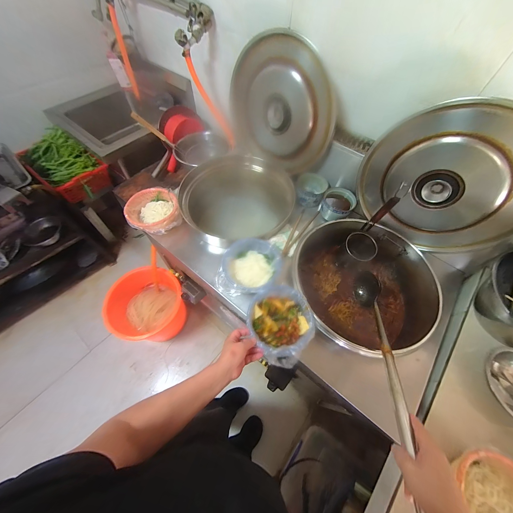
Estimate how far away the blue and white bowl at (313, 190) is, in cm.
86.6
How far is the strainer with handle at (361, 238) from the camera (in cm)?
74.5
